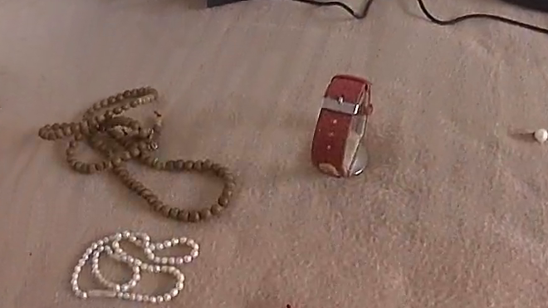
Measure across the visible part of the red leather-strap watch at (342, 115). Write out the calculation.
Actual size: about 5.6 cm
Edge pixels: (337, 176), (346, 74)
Size in pixels = sqrt((346 - 337)^2 + (176 - 74)^2) = 102 px
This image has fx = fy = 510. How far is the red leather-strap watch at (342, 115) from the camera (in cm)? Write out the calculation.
Depth = focal length * actual size / size in pixels = 510 * 5.6 / 102 = 28.0 cm
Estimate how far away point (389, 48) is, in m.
0.385
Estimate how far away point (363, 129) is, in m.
0.319
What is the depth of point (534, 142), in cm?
30.8
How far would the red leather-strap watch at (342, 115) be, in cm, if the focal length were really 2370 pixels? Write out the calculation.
Depth = focal length * actual size / size in pixels = 2370 * 5.6 / 102 = 130.1 cm
